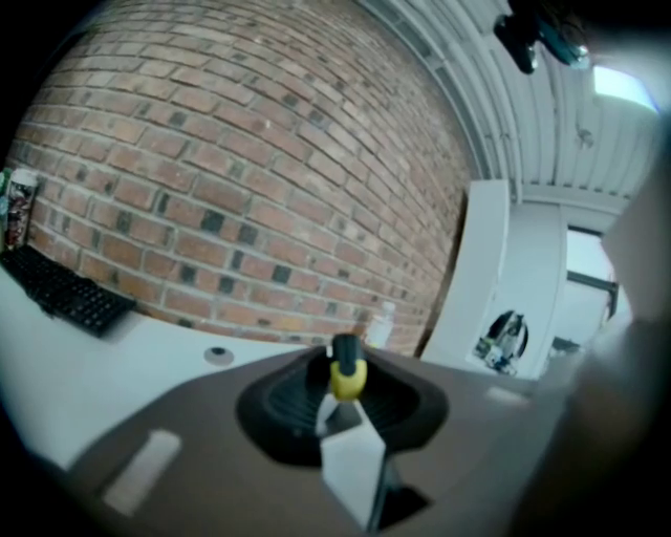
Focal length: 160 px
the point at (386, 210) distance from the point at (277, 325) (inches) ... 19.0
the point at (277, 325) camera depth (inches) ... 14.7
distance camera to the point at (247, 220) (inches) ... 11.6
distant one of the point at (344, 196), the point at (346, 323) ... point at (346, 323)
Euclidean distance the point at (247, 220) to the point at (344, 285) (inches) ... 12.1
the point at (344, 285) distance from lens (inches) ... 18.3
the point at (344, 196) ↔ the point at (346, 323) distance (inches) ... 15.3
